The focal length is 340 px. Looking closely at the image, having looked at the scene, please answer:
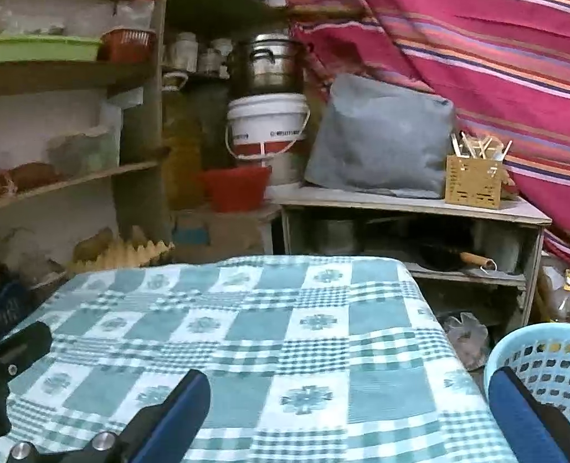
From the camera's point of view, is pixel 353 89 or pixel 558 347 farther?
pixel 353 89

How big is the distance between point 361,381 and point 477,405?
0.12 m

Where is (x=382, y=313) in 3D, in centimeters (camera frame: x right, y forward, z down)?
(13.2, 44.2, 11.1)

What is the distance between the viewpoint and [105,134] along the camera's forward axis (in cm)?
84.9

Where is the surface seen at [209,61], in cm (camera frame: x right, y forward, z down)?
(-34.0, 127.6, -70.7)

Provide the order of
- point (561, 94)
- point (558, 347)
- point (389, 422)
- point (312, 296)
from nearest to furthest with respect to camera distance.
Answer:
point (389, 422) < point (558, 347) < point (312, 296) < point (561, 94)

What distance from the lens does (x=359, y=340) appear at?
0.39 meters

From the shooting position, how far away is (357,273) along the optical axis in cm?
58.0

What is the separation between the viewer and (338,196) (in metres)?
0.99

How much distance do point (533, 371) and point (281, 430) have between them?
1.074 feet

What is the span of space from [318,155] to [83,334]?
36.37 inches

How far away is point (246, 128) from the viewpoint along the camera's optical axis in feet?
3.84

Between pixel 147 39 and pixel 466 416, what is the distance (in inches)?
44.54

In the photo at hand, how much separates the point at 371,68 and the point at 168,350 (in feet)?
3.70

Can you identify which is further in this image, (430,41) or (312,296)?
(430,41)

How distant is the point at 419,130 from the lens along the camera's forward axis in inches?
34.30

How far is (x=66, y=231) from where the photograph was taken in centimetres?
93.5

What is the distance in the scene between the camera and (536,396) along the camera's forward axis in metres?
0.33

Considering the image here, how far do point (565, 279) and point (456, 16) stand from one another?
1.02 m

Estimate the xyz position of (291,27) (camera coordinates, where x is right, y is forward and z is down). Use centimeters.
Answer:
(-1.3, 127.8, -87.5)

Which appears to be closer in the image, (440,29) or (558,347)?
(558,347)

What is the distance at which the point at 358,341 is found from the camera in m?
0.39

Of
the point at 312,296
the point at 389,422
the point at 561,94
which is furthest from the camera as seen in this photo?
the point at 561,94
